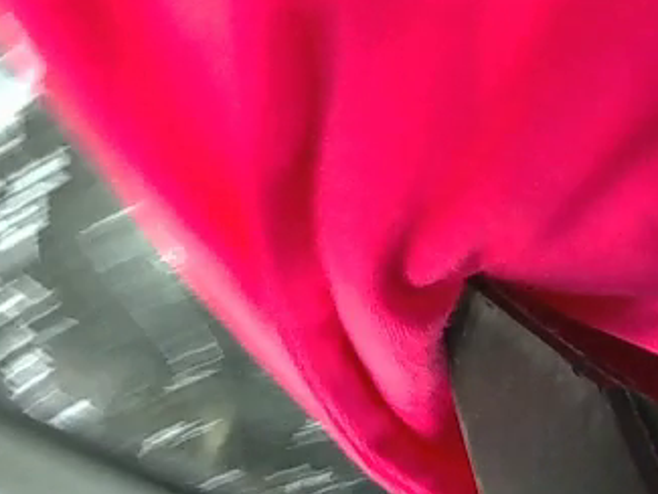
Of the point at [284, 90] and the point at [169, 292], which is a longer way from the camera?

It's the point at [169, 292].

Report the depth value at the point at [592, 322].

The point at [592, 322] sits about 14.2 centimeters away.

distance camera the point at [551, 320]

The depth is 11.6 centimeters.

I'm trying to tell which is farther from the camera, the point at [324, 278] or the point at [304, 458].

The point at [304, 458] is deeper.

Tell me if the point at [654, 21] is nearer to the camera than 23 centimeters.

yes

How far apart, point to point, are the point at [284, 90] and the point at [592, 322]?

Looks like 6.5 centimeters.

